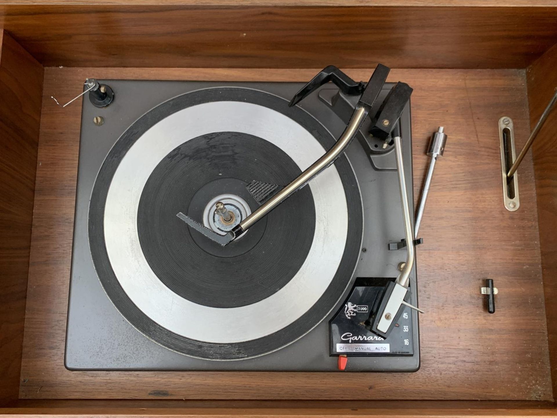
How far into the scene is the thin wire, counting from the camera in millimeters?
700 mm

Find the distance between the metal rod at (405, 216) and the camera. Report lengths in millimeters.
618 mm

Tell me the distance between the camera and point (23, 309). Report lengths in millimeters.
655 mm

What's the camera's distance to the record support arm in millimeters?
604 mm

